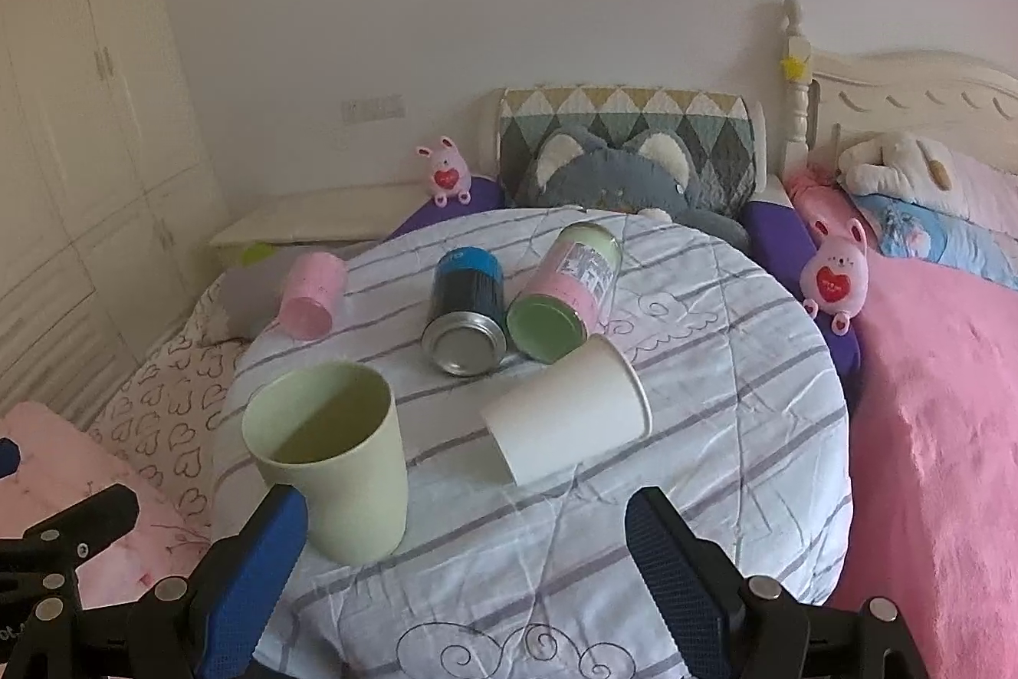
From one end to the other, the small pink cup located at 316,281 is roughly 9 cm.
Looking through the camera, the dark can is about 35 cm away.
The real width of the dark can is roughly 6 cm.
